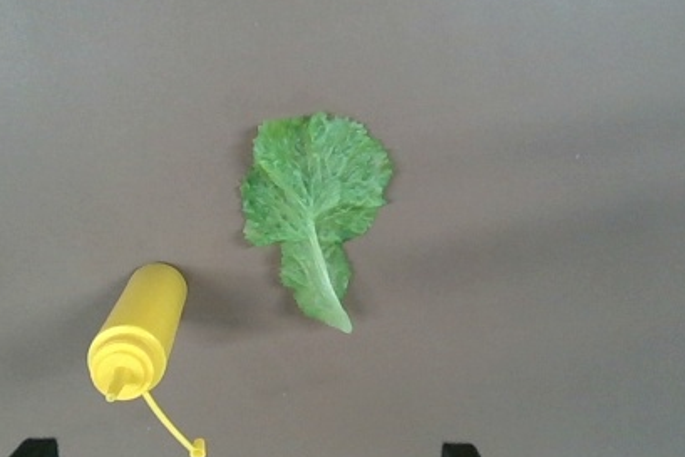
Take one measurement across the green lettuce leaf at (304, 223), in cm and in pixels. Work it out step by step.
True span ≈ 14.2 cm
Endpoints: (288, 287), (333, 116)
Apparent span = √((333 - 288)² + (287 - 116)²) = 177 px
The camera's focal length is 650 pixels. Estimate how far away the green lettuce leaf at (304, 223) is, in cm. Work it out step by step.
Depth = focal length × true span / apparent span = 650 × 14.2 / 177 = 52.1 cm
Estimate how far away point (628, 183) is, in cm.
53.5
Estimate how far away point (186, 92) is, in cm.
49.6
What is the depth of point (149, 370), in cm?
38.8
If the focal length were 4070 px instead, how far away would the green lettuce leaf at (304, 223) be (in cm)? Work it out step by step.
Depth = focal length × true span / apparent span = 4070 × 14.2 / 177 = 326.5 cm
